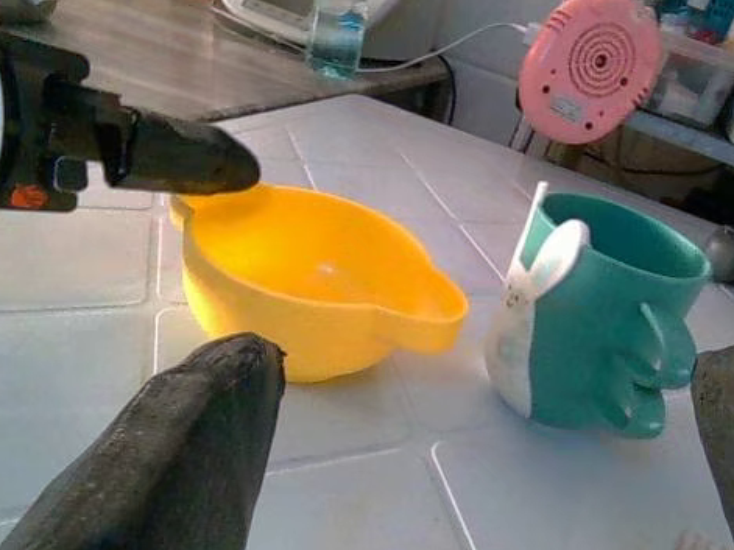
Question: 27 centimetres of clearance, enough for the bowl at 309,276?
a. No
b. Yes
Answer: b

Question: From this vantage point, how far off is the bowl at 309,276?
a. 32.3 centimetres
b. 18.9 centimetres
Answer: a

